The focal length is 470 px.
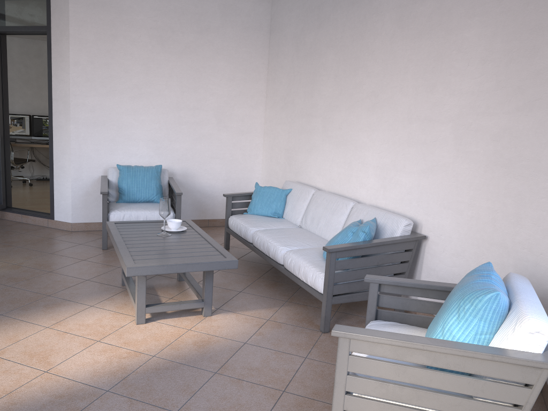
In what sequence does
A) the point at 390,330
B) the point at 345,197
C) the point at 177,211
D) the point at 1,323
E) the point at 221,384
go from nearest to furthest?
the point at 390,330 < the point at 221,384 < the point at 1,323 < the point at 345,197 < the point at 177,211

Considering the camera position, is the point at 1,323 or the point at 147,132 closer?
the point at 1,323

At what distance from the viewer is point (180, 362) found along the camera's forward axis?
270cm

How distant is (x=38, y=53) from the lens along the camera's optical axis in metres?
9.11

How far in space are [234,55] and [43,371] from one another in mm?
4289

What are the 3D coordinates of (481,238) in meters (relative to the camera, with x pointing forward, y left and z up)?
(3.00, -1.31, -0.21)

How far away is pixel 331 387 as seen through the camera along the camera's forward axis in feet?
8.37

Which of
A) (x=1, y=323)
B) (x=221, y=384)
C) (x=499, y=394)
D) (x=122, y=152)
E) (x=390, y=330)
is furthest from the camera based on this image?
(x=122, y=152)

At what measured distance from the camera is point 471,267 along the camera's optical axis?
10.1ft

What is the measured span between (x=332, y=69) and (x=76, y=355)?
332cm

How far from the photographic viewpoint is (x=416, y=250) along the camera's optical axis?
11.6 ft

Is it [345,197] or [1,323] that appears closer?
[1,323]

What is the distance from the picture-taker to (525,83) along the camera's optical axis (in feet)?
8.86

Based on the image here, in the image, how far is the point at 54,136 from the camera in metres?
5.27

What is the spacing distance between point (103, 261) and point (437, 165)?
3.04m

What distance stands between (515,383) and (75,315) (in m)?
2.69

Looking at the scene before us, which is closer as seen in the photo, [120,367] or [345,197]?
[120,367]

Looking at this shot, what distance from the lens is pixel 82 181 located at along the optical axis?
5.33m

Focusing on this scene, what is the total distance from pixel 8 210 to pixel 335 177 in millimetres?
3951

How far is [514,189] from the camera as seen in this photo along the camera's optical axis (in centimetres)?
277

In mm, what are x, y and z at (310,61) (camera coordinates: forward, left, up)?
(4976, -379, 1512)

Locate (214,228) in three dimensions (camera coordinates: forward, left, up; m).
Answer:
(5.97, 0.75, -0.29)

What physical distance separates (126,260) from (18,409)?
3.27 ft
